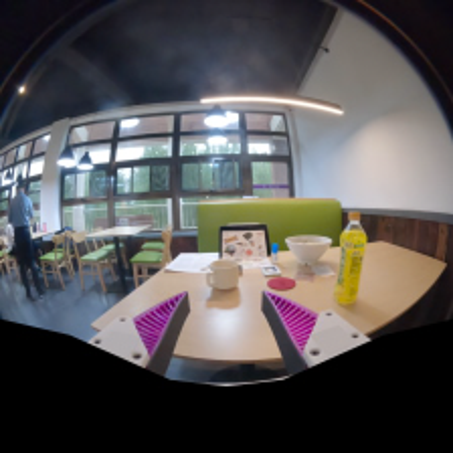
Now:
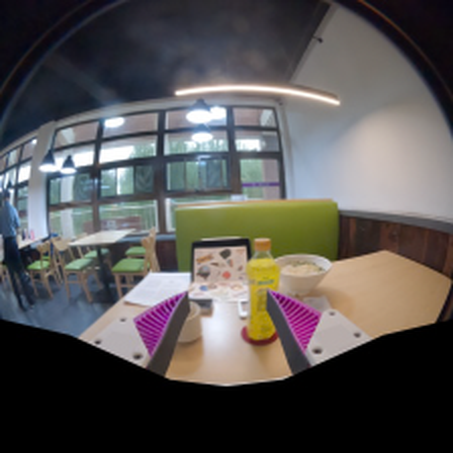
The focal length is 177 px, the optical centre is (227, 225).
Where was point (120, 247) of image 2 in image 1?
[135, 242]
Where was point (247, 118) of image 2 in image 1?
[258, 122]
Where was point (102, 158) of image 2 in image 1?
[118, 157]
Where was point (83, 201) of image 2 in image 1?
[99, 197]
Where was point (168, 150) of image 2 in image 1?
[183, 152]
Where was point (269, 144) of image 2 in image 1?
[279, 148]
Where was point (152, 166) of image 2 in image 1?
[168, 166]
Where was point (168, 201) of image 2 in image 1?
[182, 200]
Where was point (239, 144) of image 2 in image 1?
[251, 148]
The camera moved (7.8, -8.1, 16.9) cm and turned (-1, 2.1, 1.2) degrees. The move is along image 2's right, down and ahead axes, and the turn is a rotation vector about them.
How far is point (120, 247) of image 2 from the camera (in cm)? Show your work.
In image 1: (135, 242)
Lens distortion: too large to triangulate
Estimated depth ≈ 241.9 cm
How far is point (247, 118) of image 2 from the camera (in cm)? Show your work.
In image 1: (258, 122)
Lens distortion: too large to triangulate
Estimated depth ≈ 250.1 cm
